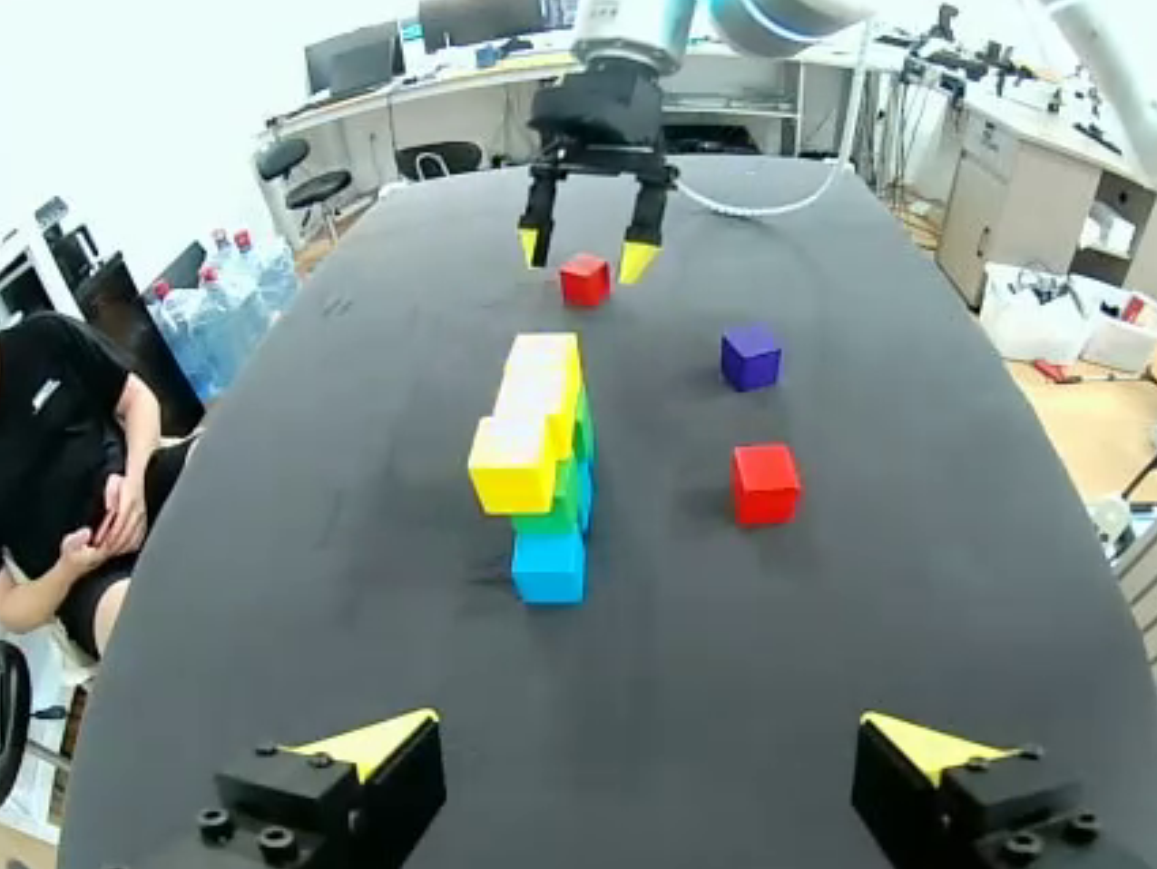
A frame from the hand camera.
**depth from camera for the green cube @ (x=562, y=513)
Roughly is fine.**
26 cm

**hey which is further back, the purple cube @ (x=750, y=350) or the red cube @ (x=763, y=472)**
the purple cube

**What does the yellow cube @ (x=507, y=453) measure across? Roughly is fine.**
4 cm

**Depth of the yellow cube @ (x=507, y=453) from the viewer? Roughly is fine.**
23 cm

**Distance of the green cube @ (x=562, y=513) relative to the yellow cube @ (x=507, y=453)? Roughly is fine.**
4 cm

